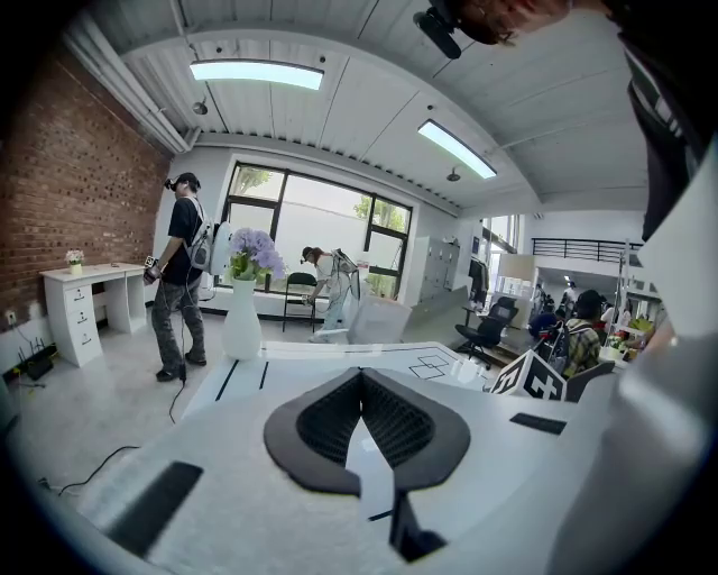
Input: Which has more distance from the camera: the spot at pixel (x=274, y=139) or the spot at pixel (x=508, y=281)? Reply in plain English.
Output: When the spot at pixel (x=508, y=281) and the spot at pixel (x=274, y=139) are compared by camera distance, the farther is the spot at pixel (x=508, y=281).
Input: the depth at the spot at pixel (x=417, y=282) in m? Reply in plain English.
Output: From the lens, the spot at pixel (x=417, y=282) is about 3.08m away.
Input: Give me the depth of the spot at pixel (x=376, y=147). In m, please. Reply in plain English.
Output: The range from the camera to the spot at pixel (x=376, y=147) is 2.10m.
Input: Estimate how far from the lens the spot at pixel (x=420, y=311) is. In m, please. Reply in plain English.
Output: In camera coordinates, the spot at pixel (x=420, y=311) has a depth of 2.83m.
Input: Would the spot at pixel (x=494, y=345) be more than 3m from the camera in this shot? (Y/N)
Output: N
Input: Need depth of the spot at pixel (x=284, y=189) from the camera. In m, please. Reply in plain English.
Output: Measured from the camera, the spot at pixel (x=284, y=189) is 2.53m away.
